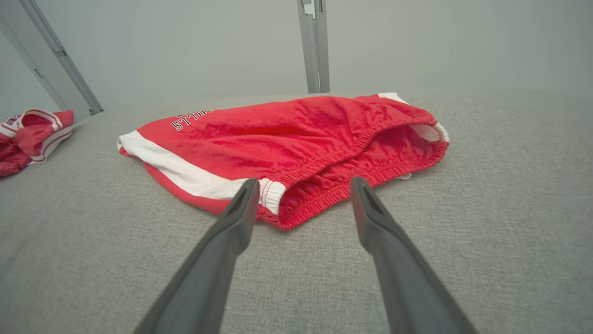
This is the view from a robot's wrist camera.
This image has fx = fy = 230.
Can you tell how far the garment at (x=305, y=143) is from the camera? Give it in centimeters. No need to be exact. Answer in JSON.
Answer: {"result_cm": 25}
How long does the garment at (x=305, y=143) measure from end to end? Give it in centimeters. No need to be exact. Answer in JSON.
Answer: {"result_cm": 31}
